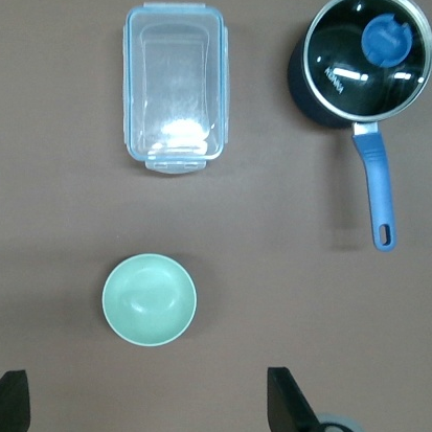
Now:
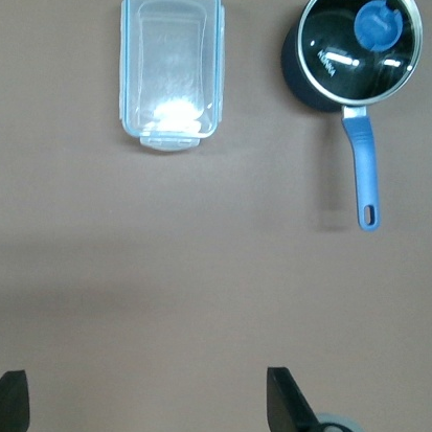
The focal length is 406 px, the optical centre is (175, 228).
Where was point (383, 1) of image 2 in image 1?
[391, 15]
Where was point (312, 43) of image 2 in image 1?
[318, 59]
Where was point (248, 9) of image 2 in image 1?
[252, 28]
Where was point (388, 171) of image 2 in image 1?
[403, 187]
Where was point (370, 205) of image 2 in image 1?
[385, 224]
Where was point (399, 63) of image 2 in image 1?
[409, 75]
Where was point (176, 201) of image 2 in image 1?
[184, 224]
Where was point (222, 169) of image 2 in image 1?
[230, 191]
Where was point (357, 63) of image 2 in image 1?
[366, 78]
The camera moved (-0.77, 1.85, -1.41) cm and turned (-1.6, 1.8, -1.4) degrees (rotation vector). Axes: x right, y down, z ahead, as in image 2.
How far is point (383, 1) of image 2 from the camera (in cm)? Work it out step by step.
In image 1: (391, 15)
Lens distortion: small
Without the rotation = (391, 15) rotated by (1.6, -1.8, 1.4) degrees = (383, 9)
Parallax in y = 9 - 1 = 8 px, too small to triangulate
Estimated depth: about 53.2 cm
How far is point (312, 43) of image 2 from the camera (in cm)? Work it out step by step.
In image 1: (318, 59)
Lens distortion: small
Without the rotation = (318, 59) rotated by (1.6, -1.8, 1.4) degrees = (310, 51)
Parallax in y = 51 - 43 = 8 px, too small to triangulate
Estimated depth: about 57.7 cm
